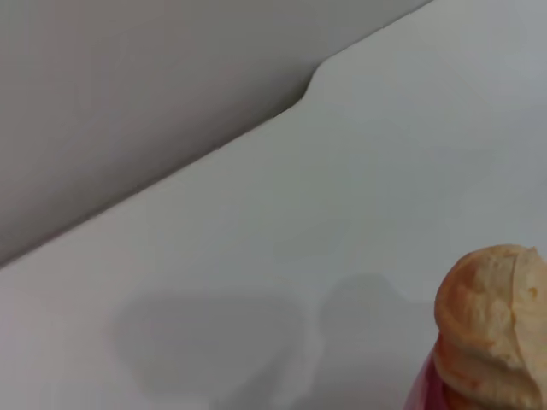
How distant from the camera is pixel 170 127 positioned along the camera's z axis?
14.21 inches

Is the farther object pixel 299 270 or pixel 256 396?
pixel 299 270

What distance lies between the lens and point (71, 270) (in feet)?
1.052

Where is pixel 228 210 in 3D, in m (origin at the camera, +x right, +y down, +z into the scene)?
(-0.026, 0.002, 0.347)

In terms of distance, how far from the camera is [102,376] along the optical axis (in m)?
0.286

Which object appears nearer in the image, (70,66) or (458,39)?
(70,66)

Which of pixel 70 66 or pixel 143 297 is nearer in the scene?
pixel 70 66

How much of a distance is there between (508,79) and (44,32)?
13.56 inches

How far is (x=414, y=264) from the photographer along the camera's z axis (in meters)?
0.325

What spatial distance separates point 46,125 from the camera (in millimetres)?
293

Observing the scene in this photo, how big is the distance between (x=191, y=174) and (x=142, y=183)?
1.71 inches

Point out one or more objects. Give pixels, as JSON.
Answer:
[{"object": "bread", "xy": [491, 325]}]

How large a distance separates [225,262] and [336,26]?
0.208 meters

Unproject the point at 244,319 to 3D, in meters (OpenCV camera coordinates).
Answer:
(-0.013, 0.066, 0.305)

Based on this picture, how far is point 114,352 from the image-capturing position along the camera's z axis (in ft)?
0.962

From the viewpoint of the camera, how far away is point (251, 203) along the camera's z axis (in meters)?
0.351

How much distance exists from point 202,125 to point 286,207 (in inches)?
3.59

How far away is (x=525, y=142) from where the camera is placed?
382 mm
